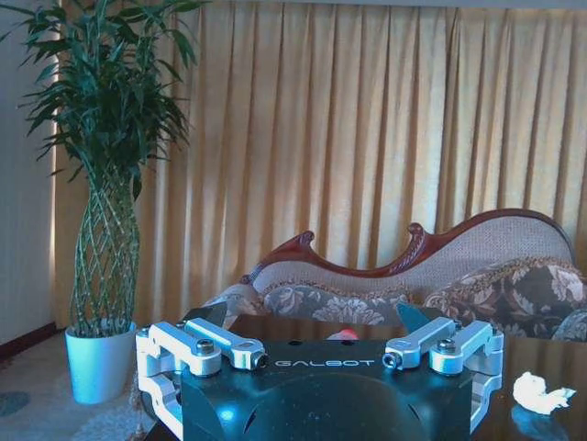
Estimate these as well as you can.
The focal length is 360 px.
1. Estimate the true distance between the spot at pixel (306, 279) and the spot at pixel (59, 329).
About 198 cm.
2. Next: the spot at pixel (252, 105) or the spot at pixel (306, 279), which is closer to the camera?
The spot at pixel (306, 279).
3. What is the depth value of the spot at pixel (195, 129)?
About 248 cm.
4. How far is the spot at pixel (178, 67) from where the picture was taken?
About 245 cm.
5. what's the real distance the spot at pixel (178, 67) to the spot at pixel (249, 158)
About 79 cm.
